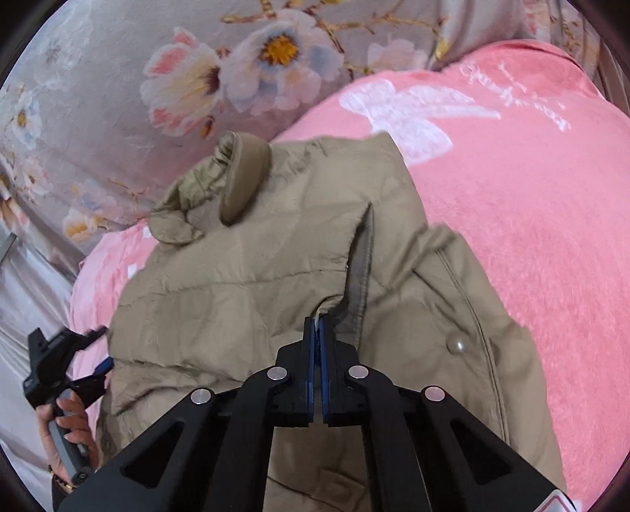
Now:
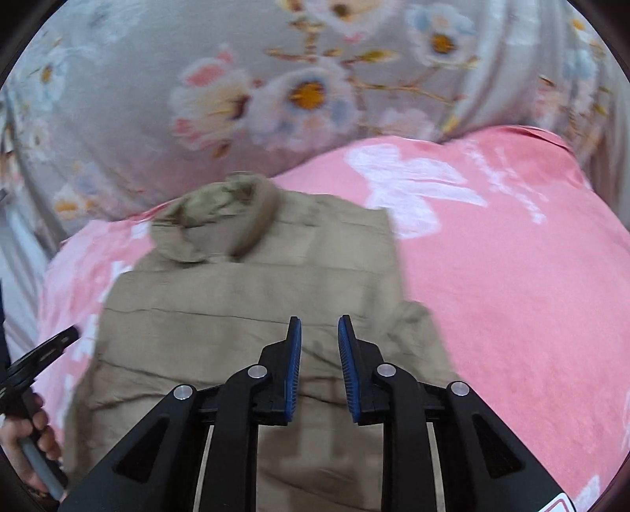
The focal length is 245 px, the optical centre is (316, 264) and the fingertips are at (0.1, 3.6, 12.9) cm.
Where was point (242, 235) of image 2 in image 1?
[224, 196]
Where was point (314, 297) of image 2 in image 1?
[313, 241]
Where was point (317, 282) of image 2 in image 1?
[316, 224]
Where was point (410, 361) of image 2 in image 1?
[450, 302]
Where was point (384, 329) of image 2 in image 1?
[405, 265]
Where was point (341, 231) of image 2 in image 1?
[338, 166]
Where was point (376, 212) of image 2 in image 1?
[375, 138]
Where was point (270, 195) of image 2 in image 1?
[251, 148]
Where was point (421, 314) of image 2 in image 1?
[452, 240]
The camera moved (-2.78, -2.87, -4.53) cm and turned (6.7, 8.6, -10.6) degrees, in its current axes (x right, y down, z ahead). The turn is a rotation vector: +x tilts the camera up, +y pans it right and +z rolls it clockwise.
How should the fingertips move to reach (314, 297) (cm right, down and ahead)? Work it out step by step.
In image 1: (313, 241)
Lens distortion: small
Corrected for the turn = (313, 241) rotated by (-6.7, -8.6, 10.6) degrees = (278, 266)
Disparity in x = 278 - 314 = -36 px
Pixels from centre = 278 - 316 = -38 px
Depth = (focal length * move right - pixels from centre * move ahead) / disparity = (245 * (-2.78) - (-38) * (-4.53)) / (-36) = (-681.1 - 172.14) / (-36) = -853.24 / (-36) = 23.7 cm
Right of the camera = (x - centre x) * depth / focal length = (314 - 316) * 23.7 / 245 = -0.2 cm
Down from the camera = (y - centre y) * depth / focal length = (297 - 264) * 23.7 / 245 = 3.2 cm
Offset = (right, down, depth) - fingertips = (-0.2, 3.2, 23.7) - (0.1, 3.6, 12.9) = (-0.3, -0.4, 10.8) cm
Would the fingertips close on that exact spot? no
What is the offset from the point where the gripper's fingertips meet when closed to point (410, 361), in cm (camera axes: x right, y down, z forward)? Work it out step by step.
In image 1: (450, 302)
Lens distortion: too large to triangulate
Depth ~ 16.7 cm
Right of the camera ~ 7.2 cm
Down from the camera ~ 7.5 cm
Offset = (right, down, depth) - fingertips = (7.2, 7.5, 16.7) - (0.1, 3.6, 12.9) = (7.1, 3.9, 3.8) cm
Would the fingertips close on that exact spot? no
